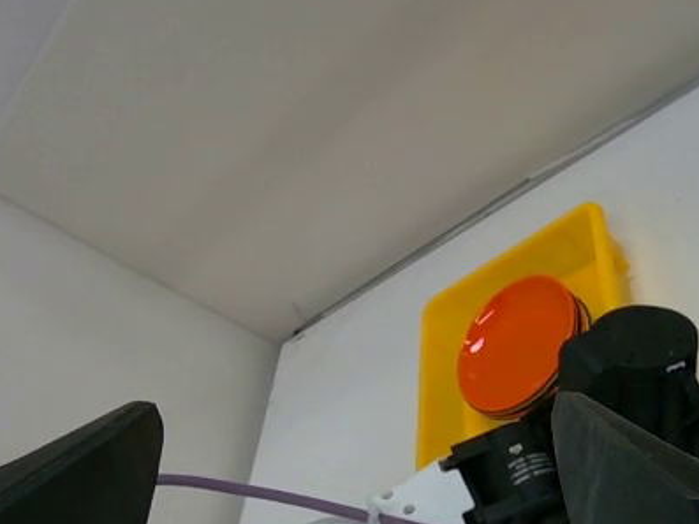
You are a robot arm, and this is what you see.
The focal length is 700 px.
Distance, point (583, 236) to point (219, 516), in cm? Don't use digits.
Seventy-one centimetres

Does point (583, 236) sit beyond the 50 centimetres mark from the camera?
Yes

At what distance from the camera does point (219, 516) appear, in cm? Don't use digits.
One hundred six centimetres

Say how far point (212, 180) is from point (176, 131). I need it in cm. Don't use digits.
Nine centimetres

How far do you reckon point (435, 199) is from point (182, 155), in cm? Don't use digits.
Thirty-six centimetres

